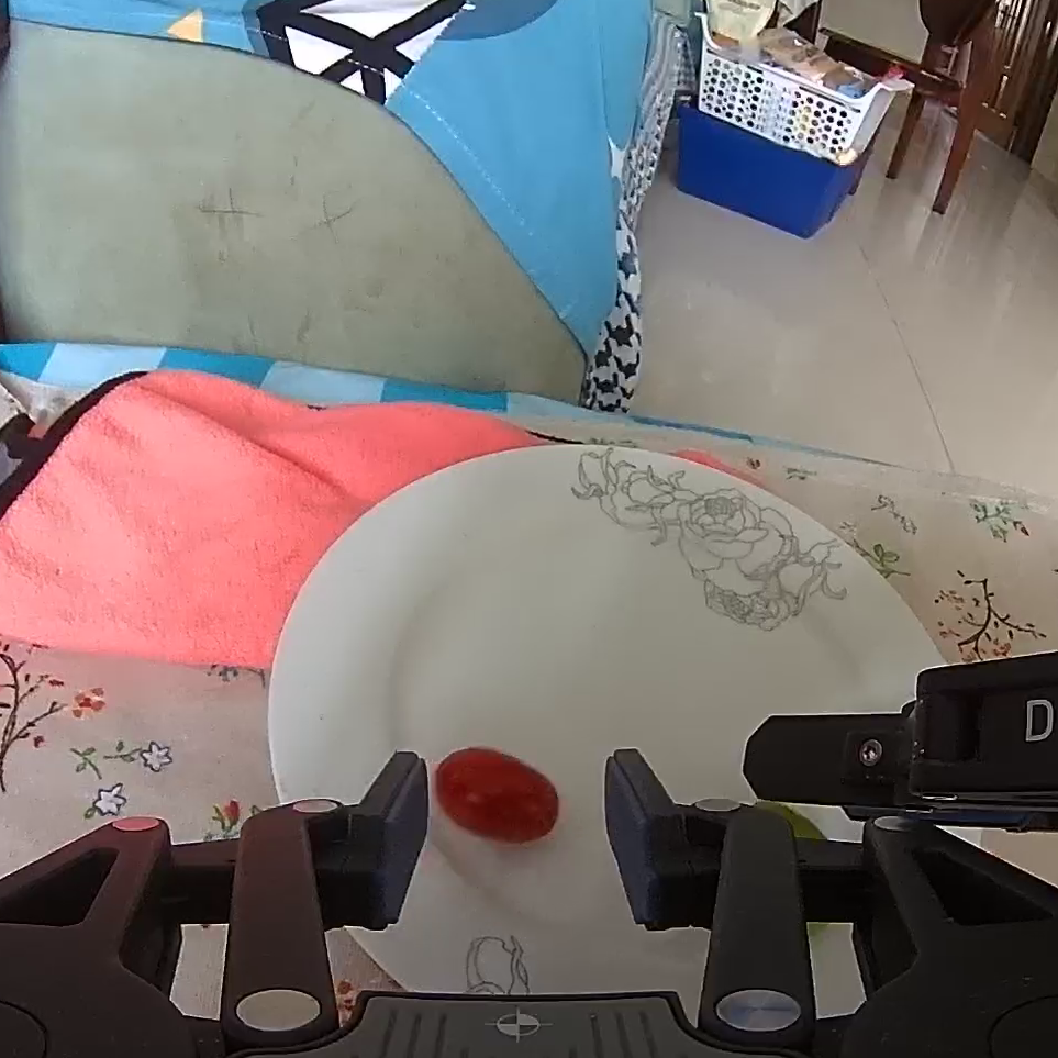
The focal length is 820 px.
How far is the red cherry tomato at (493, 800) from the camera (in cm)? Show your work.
Real span ≈ 2.1 cm
Opposite edges: (478, 834), (513, 757)
Apparent span = √((513 − 478)² + (834 − 757)²) = 85 px
Depth = focal length × real span ÷ apparent span = 820 × 2.1 ÷ 85 = 20.3 cm
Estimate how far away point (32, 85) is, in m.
0.281
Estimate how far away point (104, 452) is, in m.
0.239
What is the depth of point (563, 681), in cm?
22.9
